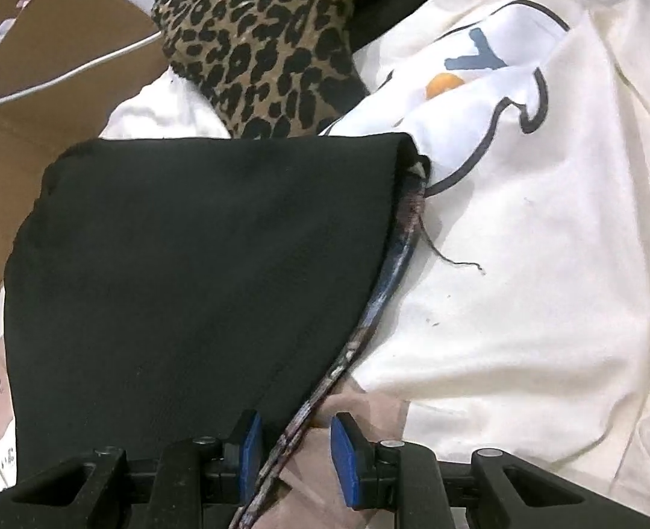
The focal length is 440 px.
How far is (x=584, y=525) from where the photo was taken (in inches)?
2.03

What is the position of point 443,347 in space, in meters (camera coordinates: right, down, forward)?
(0.043, 0.029, 0.156)

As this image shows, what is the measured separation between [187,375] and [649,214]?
0.691ft

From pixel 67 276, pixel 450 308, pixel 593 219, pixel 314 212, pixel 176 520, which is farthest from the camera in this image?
pixel 67 276

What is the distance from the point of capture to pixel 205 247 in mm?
244

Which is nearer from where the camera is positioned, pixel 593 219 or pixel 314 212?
pixel 593 219

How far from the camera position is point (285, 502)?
6.26 inches

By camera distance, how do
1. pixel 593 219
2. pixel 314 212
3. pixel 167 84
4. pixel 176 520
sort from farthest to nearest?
pixel 167 84
pixel 314 212
pixel 593 219
pixel 176 520

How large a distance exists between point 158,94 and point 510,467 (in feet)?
1.60

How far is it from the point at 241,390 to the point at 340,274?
0.212ft

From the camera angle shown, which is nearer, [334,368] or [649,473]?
[649,473]

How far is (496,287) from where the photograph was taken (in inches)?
6.12

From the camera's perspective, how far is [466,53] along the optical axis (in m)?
0.21

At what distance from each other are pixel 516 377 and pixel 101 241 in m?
0.31

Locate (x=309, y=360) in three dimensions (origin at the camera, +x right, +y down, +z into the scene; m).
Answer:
(-0.006, 0.037, 0.173)

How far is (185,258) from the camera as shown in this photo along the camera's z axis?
0.824ft

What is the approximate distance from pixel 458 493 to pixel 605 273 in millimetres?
94

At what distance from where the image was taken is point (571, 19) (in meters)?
0.19

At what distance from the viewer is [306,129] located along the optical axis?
251 millimetres

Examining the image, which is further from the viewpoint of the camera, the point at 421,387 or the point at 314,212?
the point at 314,212

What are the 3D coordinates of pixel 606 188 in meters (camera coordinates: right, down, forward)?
(0.101, -0.030, 0.138)

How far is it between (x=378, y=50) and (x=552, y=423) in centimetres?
22.9

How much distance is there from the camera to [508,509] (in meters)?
0.06
